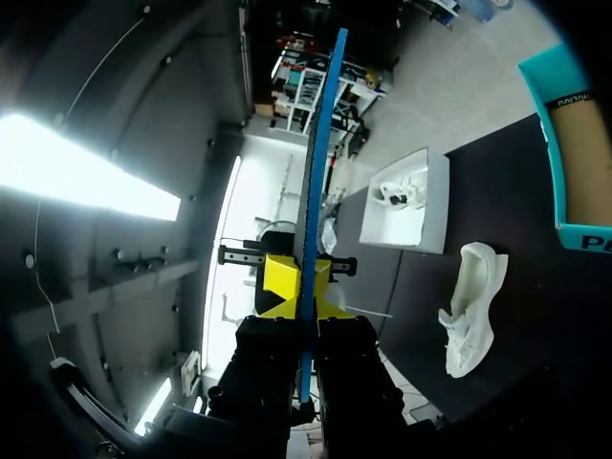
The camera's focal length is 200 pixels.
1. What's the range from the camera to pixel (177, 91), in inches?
The camera is 91.0in from pixel (177, 91).
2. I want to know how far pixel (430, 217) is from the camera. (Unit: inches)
About 18.0in from the camera.
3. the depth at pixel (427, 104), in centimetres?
Around 162.2cm.
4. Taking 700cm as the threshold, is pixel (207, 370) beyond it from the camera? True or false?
false
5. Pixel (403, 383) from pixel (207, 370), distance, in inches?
approx 217.7in
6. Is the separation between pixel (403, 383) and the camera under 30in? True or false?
false
